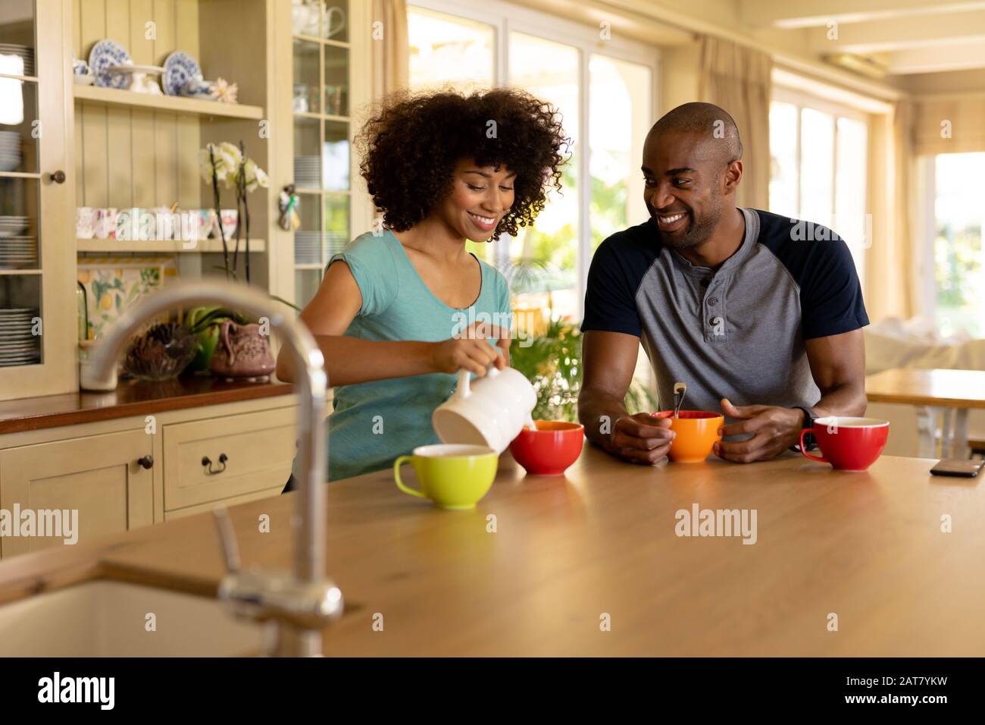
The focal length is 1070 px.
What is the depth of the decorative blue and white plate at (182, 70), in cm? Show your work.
Opposite edges: (180, 50), (180, 96)
Actual span ≈ 14.4 cm
Apparent span = 96 - 50 = 46 px
Distance = focal length × actual span / apparent span = 1070 × 14.4 / 46 = 335.0 cm
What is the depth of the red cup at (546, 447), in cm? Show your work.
Opposite edges: (509, 447), (583, 447)
Actual span ≈ 11.0 cm
Apparent span = 583 - 509 = 74 px
Distance = focal length × actual span / apparent span = 1070 × 11.0 / 74 = 159.1 cm
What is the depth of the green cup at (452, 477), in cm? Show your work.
Opposite edges: (393, 475), (495, 475)
Actual span ≈ 12.9 cm
Apparent span = 495 - 393 = 102 px
Distance = focal length × actual span / apparent span = 1070 × 12.9 / 102 = 135.3 cm
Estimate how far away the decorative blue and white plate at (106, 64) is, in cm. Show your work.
Opposite edges: (109, 39), (109, 87)
Actual span ≈ 14.4 cm
Apparent span = 87 - 39 = 48 px
Distance = focal length × actual span / apparent span = 1070 × 14.4 / 48 = 321.0 cm
